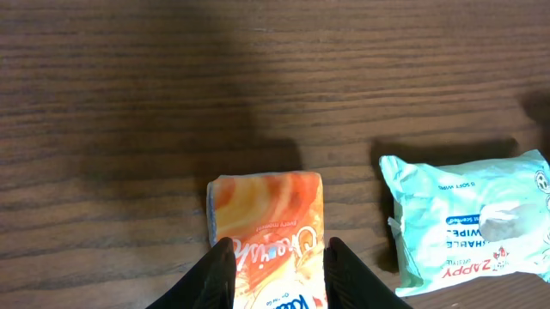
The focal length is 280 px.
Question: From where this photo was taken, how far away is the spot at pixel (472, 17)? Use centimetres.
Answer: 19.8 cm.

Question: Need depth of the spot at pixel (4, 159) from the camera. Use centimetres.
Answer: 12.3 cm.

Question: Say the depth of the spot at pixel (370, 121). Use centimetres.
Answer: 17.2 cm.

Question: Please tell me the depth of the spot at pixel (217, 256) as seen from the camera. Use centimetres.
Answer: 8.2 cm.

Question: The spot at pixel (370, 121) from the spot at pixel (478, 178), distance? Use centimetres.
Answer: 6.6 cm.

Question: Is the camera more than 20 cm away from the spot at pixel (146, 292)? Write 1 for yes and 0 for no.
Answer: 0

